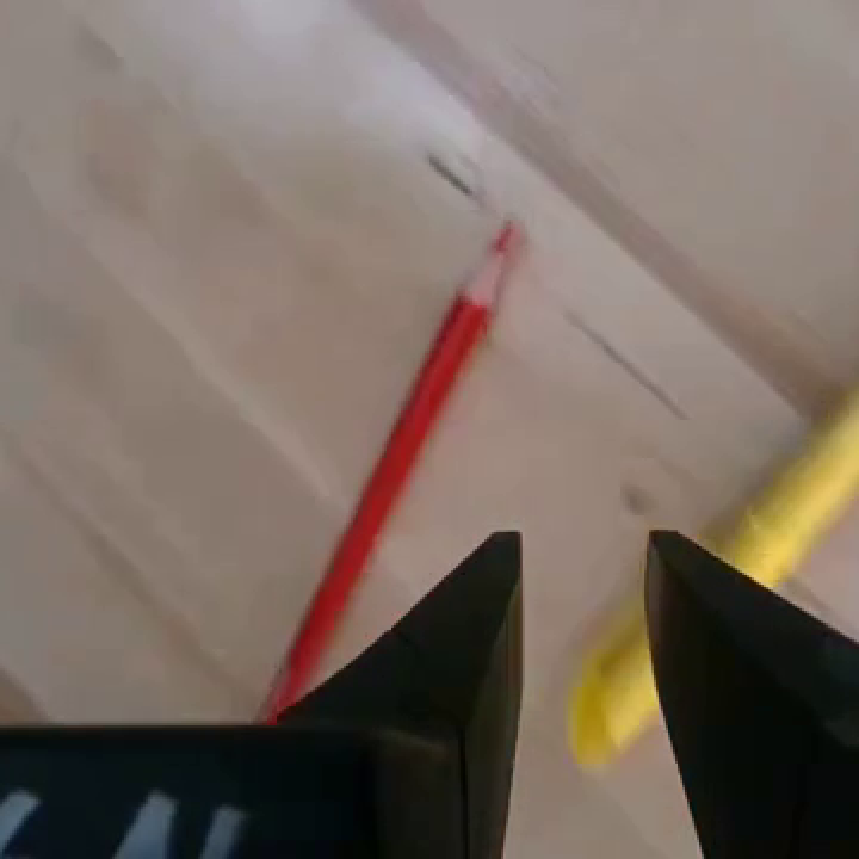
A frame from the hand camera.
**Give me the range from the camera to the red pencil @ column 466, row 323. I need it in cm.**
15.2 centimetres

